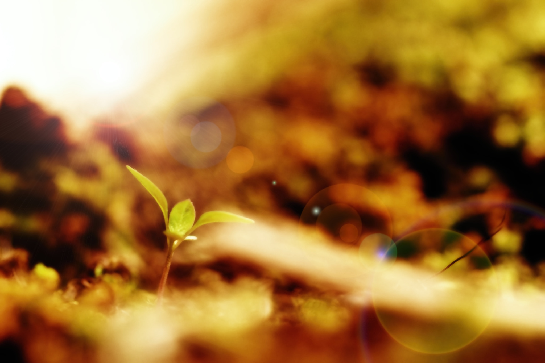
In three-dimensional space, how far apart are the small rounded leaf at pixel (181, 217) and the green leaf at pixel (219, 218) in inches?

About 0.4 inches

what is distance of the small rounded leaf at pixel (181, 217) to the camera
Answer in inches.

About 3.7 inches

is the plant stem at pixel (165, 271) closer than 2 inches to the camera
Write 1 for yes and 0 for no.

0

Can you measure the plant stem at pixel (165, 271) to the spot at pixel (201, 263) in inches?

About 1.9 inches

